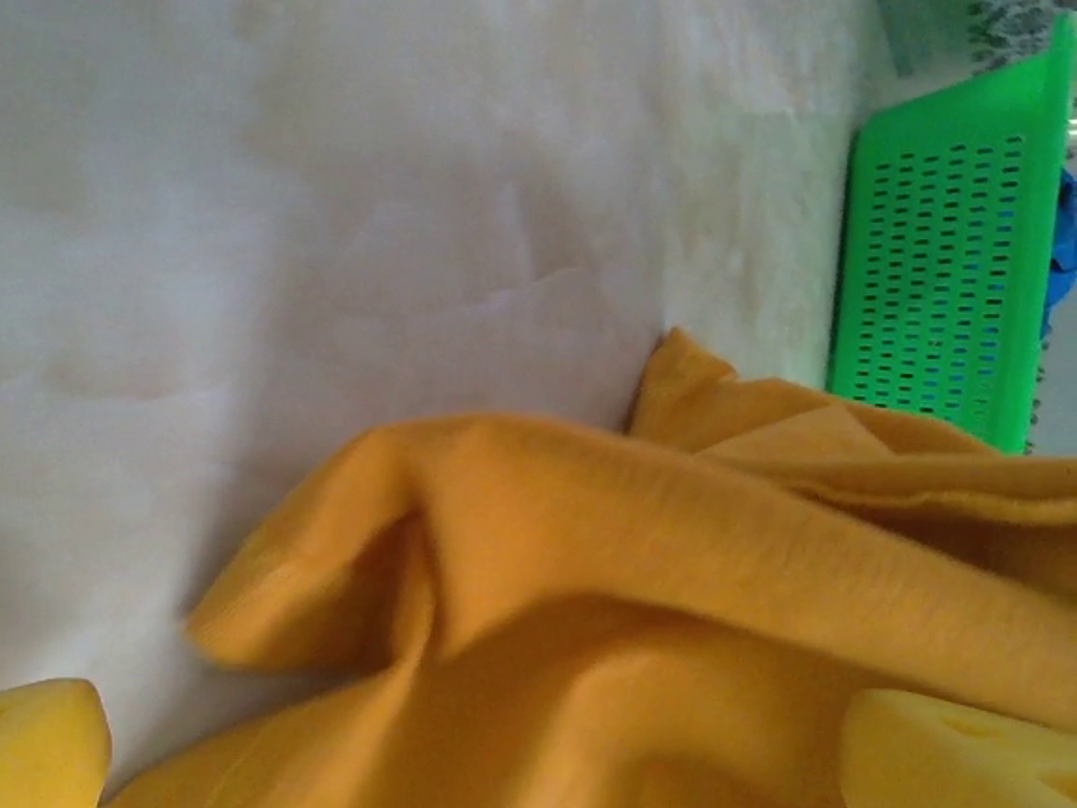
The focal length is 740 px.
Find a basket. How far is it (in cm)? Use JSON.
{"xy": [954, 173], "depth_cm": 38.1}
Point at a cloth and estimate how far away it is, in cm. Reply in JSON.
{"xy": [610, 640], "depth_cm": 13.8}
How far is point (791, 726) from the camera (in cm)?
13.6
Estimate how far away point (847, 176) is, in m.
0.43
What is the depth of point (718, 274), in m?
0.29
